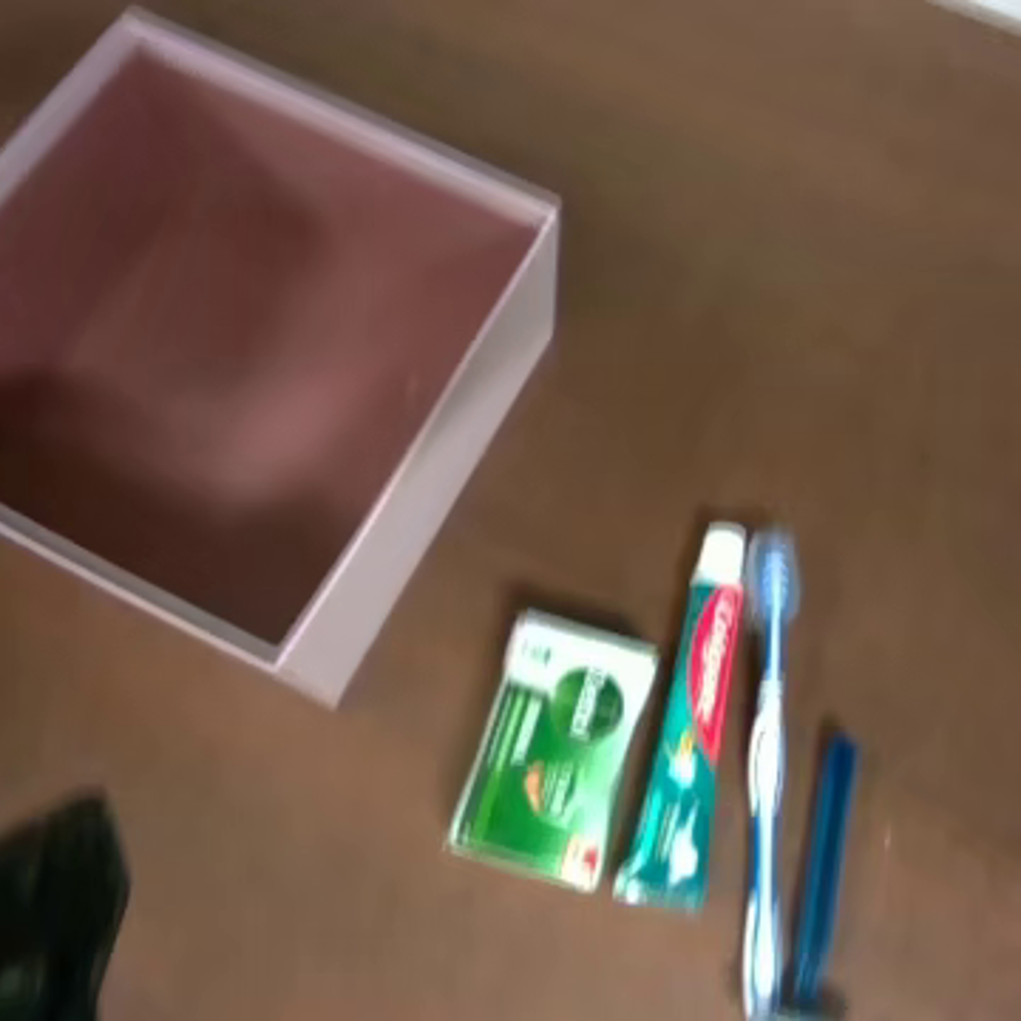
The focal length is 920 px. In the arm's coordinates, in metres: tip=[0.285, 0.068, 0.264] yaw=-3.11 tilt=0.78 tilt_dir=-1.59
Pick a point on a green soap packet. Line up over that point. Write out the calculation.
Green soap packet: pixel (537, 798)
Going straight down, the gripper lands at: (527, 845)
Gap right in the image ≈ 0.003 m
Gap up in the image ≈ 0.016 m
Image right, in the arm's axes = (cos(yaw), sin(yaw)) = (cos(-3.11), sin(-3.11)) = (-1.000, -0.032)
Image up, in the arm's axes = (-sin(yaw), cos(yaw)) = (0.032, -1.000)
Move = gap right × image right + gap up × image up = 0.003 × (-1.000, -0.032) + 0.016 × (0.032, -1.000) = (-0.002, -0.016) m
Target = tip + move = (0.285, 0.068) + (-0.002, -0.016) = (0.283, 0.052) m
Length of the move = √((-0.002)² + (-0.016)²) = 0.016 m
Lined up before the move (within 0.02 m)? 0.016 < 0.02, so yes
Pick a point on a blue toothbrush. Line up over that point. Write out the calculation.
Blue toothbrush: pixel (772, 551)
Going straight down, the gripper lands at: (527, 845)
Gap right in the image ≈ 0.097 m
Gap up in the image ≈ 0.113 m
Image right, in the arm's axes = (cos(yaw), sin(yaw)) = (cos(-3.11), sin(-3.11)) = (-1.000, -0.032)
Image up, in the arm's axes = (-sin(yaw), cos(yaw)) = (0.032, -1.000)
Move = gap right × image right + gap up × image up = 0.097 × (-1.000, -0.032) + 0.113 × (0.032, -1.000) = (-0.093, -0.116) m
Target = tip + move = (0.285, 0.068) + (-0.093, -0.116) = (0.192, -0.048) m
Length of the move = √((-0.093)² + (-0.116)²) = 0.149 m
Lined up before the move (within 0.02 m)? 0.149 ≥ 0.02, so no
